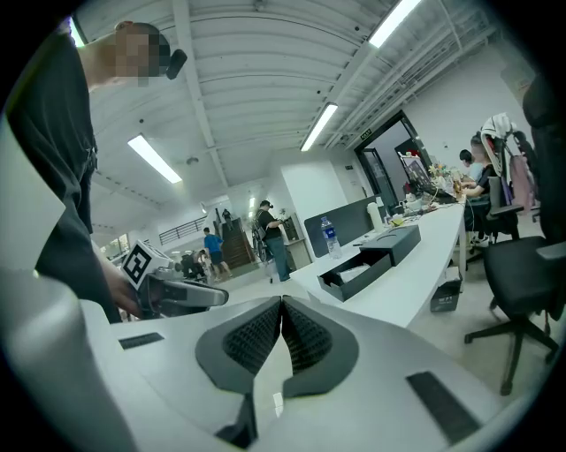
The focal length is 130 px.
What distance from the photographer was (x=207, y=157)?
2192mm

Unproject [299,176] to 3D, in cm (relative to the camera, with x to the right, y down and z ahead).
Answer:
(37.5, -119.5, 293.0)

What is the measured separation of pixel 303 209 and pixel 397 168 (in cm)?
299.0

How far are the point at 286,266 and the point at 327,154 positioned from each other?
304.3cm

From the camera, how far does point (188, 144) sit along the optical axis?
1.674 metres

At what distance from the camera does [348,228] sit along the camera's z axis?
827mm

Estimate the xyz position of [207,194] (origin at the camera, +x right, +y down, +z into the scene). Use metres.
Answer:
(-2.181, -0.969, 3.500)

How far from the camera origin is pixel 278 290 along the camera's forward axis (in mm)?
2250

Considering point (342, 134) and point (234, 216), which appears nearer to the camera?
point (342, 134)

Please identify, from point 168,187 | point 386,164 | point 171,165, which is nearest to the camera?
point 171,165

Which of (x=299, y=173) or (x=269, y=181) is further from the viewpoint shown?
(x=269, y=181)

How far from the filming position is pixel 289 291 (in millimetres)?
2077

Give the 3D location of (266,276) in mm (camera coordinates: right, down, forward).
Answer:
(-405, 1211, 3193)

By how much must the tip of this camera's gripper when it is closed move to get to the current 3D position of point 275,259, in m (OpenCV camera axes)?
(-0.147, 0.585, 2.589)

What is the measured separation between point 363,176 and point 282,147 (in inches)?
100.03

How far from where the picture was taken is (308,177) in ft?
9.790

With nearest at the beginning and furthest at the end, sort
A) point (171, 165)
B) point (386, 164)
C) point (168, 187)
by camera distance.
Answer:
1. point (171, 165)
2. point (168, 187)
3. point (386, 164)

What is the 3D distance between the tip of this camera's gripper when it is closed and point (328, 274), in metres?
0.393

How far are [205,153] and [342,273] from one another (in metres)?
2.761

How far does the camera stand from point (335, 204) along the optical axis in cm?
312.0

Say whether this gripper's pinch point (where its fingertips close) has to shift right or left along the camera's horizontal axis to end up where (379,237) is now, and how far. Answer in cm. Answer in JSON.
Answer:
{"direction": "right", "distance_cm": 42.0}

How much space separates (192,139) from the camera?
1.634m

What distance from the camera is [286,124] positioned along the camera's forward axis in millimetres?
2192

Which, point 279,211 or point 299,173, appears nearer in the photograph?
point 299,173

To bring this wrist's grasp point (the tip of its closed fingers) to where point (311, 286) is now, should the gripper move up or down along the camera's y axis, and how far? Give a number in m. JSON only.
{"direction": "down", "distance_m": 0.171}

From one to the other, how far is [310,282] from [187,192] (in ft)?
12.548

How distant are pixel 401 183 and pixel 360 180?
118.5 cm
